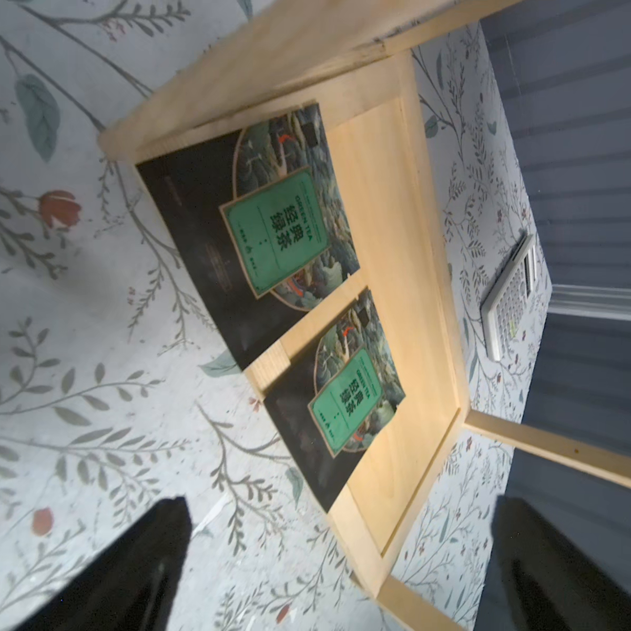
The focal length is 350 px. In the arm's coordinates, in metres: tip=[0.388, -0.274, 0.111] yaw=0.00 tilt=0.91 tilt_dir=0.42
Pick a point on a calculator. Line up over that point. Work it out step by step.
Calculator: pixel (503, 307)
Where the gripper would land: (171, 417)
Gap right in the picture ≈ 0.378 m
Gap up in the picture ≈ 0.012 m
Picture right, in the arm's axes = (cos(yaw), sin(yaw)) = (cos(0.00), sin(0.00)) = (1.000, 0.000)
Picture up, in the arm's axes = (-sin(yaw), cos(yaw)) = (0.000, 1.000)
Move = gap right · picture right + gap up · picture up = 0.378 · (1.000, 0.000) + 0.012 · (0.000, 1.000) = (0.378, 0.012) m
New position = tip + move = (0.388, -0.274) + (0.378, 0.012) = (0.766, -0.262) m
Distance to move = √(0.378² + 0.012²) = 0.378 m
Lined up before the move (within 0.02 m)? 0.378 ≥ 0.02, so no
